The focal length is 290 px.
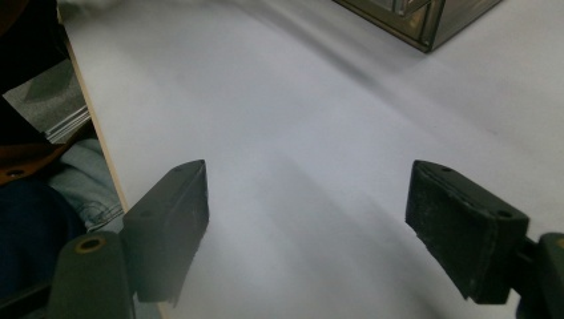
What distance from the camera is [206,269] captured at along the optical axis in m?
0.132

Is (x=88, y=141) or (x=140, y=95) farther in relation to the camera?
(x=88, y=141)

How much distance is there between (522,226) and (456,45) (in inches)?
5.28

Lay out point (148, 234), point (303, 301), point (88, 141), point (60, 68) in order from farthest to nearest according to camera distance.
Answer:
point (60, 68), point (88, 141), point (303, 301), point (148, 234)

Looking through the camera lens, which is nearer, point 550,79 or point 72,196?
point 550,79

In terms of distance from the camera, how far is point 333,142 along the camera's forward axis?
14.9cm

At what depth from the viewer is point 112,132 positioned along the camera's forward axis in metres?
0.190

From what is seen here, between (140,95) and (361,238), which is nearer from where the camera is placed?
(361,238)

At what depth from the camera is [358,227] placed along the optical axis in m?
0.126

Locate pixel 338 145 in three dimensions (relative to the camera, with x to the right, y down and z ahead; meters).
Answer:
(0.029, -0.007, 0.148)

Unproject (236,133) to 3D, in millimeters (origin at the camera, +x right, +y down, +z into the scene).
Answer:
(-26, -15, 166)

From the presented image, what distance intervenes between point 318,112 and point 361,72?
0.036 metres

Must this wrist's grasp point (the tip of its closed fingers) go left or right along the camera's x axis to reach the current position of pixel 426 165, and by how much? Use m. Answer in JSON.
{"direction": "right", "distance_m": 0.035}

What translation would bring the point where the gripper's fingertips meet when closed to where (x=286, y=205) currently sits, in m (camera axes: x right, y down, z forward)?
(-0.006, 0.016, 0.026)

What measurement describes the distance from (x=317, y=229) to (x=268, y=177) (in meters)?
0.037

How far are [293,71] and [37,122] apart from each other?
1.572 meters

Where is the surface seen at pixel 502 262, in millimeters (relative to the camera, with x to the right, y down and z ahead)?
(49, 23, 64)

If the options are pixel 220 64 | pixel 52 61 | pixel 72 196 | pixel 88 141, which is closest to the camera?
pixel 220 64

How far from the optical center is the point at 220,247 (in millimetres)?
136

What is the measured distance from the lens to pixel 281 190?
0.469 ft

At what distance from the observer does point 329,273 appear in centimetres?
12.0

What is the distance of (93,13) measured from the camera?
0.901 ft

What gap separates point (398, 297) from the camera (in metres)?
0.111

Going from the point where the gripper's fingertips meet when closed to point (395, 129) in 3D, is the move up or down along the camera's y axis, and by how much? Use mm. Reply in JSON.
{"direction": "up", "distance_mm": 21}

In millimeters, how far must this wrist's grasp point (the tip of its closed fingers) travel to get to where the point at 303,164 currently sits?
35

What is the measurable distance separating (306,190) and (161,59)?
156mm

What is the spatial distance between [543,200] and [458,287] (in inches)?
2.91
